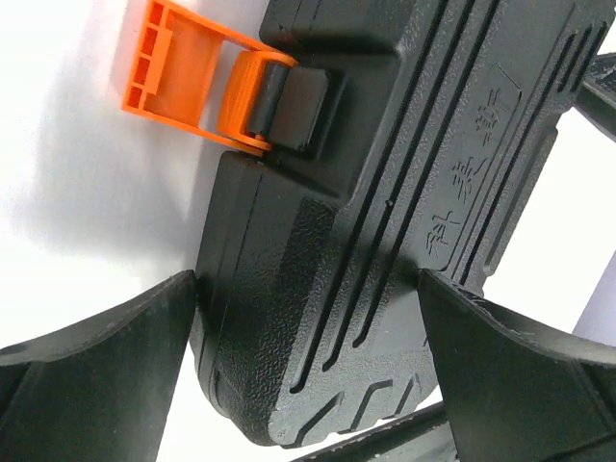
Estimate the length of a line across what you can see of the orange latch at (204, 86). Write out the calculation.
Real size ≈ 3.6 cm
Opposite edges: (189, 132), (224, 27)
Size in the image = √((224 − 189)² + (132 − 27)²) = 111 px
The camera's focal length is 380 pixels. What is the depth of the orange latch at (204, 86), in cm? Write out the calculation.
Depth = focal length × real size / size in the image = 380 × 3.6 / 111 = 12.3 cm
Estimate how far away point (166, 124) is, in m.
0.122
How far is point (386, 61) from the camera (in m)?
0.109
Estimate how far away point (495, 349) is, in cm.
8.7
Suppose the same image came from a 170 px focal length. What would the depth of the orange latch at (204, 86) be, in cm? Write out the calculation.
Depth = focal length × real size / size in the image = 170 × 3.6 / 111 = 5.5 cm
